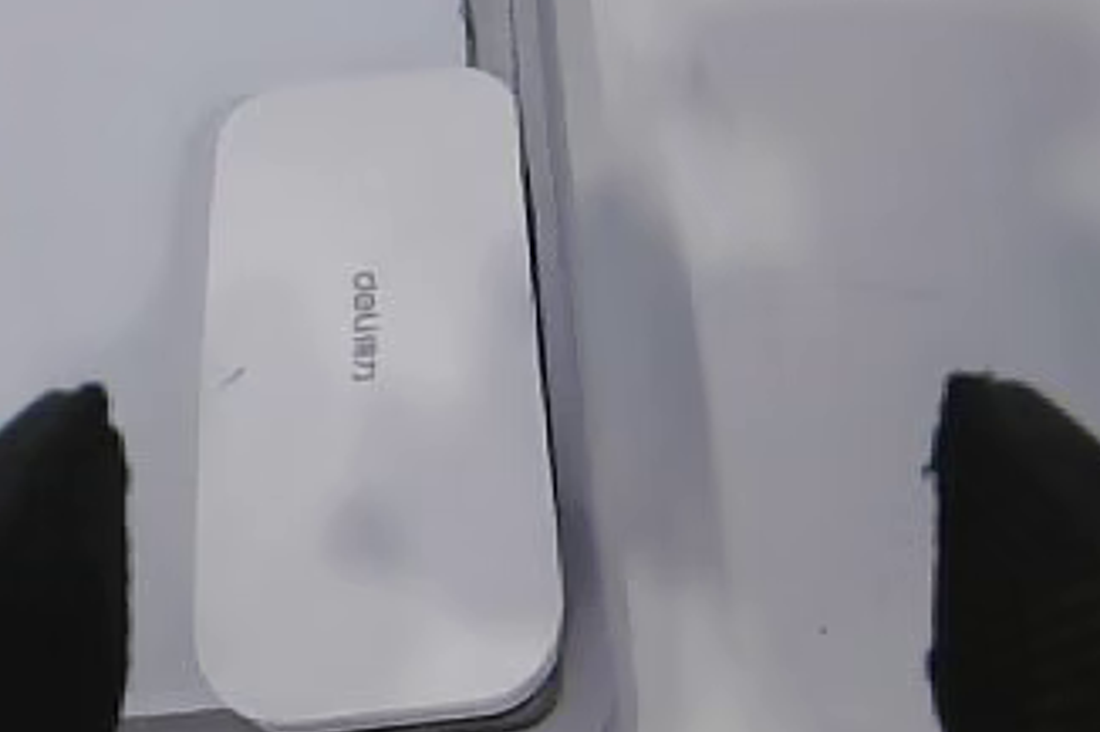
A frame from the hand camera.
The width of the white eraser is 61 millimeters.
